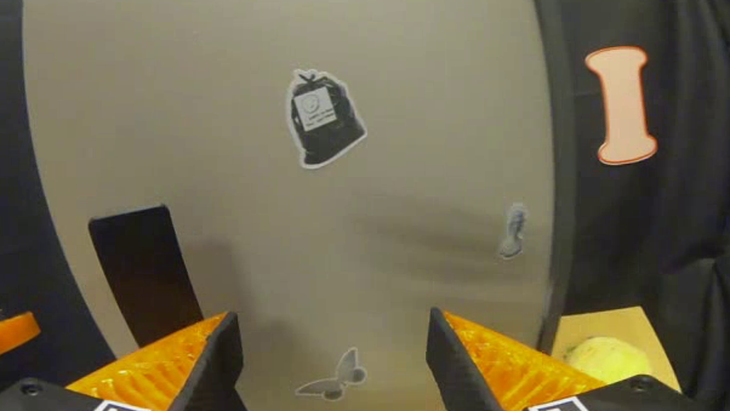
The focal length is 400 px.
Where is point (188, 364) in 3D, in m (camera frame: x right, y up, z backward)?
(-0.056, -0.061, -0.109)

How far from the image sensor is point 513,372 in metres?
0.10

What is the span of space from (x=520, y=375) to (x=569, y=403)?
2.7 cm

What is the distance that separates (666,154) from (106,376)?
104.5 cm

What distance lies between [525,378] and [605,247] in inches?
35.45

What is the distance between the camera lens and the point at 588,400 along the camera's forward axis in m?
0.07

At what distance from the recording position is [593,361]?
1.746 feet

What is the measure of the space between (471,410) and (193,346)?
0.10m

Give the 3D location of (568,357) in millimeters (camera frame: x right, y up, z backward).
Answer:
(390, -341, -621)

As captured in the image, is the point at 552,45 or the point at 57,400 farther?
the point at 552,45

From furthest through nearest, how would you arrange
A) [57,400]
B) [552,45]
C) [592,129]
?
[592,129], [552,45], [57,400]

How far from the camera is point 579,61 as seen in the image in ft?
2.34

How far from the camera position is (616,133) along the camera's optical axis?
742mm

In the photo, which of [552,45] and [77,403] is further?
[552,45]

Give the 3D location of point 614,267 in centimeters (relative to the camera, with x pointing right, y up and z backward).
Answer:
(62.7, -19.7, -82.4)

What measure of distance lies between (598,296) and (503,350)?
942 mm

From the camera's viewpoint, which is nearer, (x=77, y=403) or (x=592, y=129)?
(x=77, y=403)

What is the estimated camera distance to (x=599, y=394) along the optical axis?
7.6 centimetres

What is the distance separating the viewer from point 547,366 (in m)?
0.10

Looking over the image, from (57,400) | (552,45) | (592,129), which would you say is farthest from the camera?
(592,129)

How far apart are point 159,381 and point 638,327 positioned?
92.2cm

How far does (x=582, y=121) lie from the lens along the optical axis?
2.464 feet

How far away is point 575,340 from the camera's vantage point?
0.69 metres
